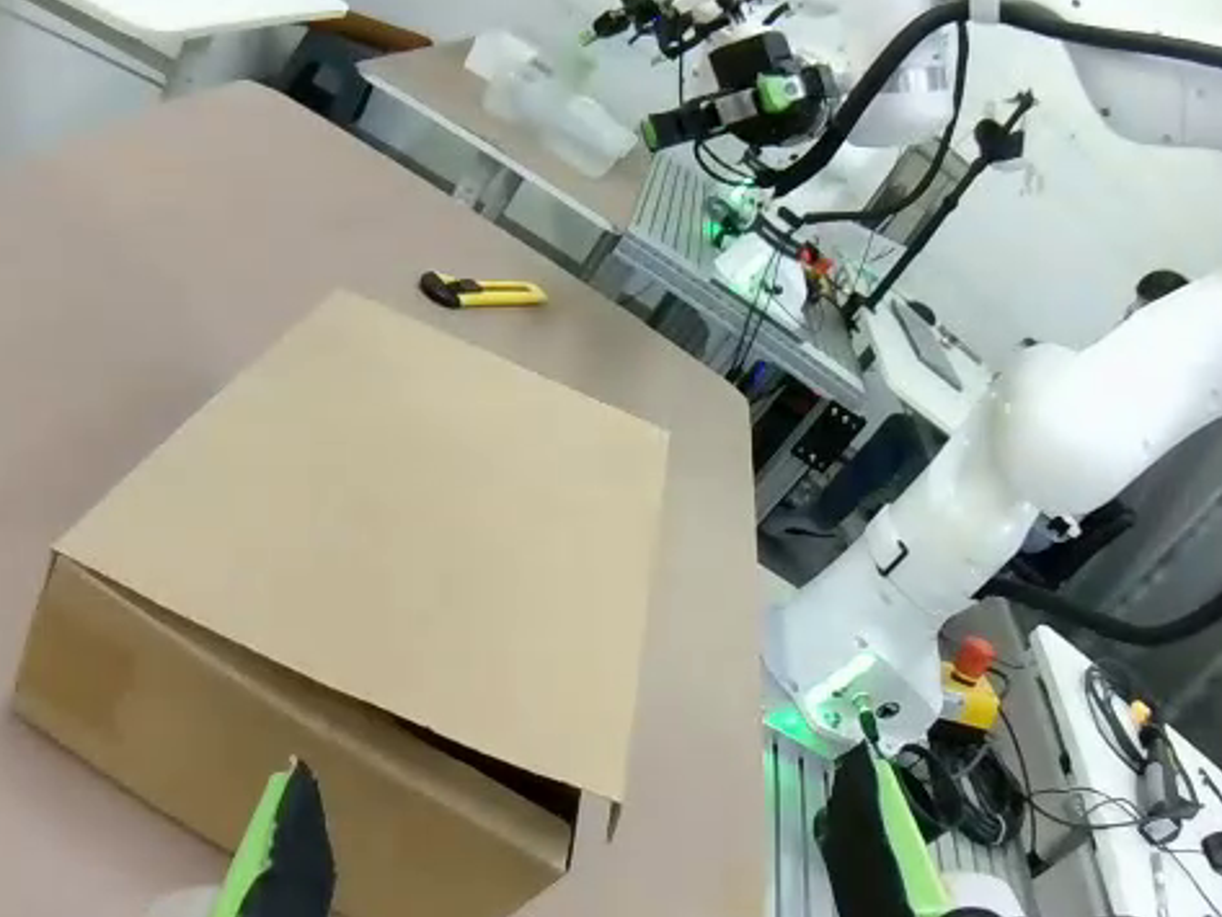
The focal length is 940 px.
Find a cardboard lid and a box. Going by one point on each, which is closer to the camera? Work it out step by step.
Cardboard lid: at (399, 512), depth: about 35.4 cm
Box: at (375, 574), depth: about 32.2 cm
Compare the depths: 32.2 < 35.4
Closer to the camera: box
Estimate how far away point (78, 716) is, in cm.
29.9
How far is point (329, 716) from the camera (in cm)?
27.6
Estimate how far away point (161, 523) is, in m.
0.30
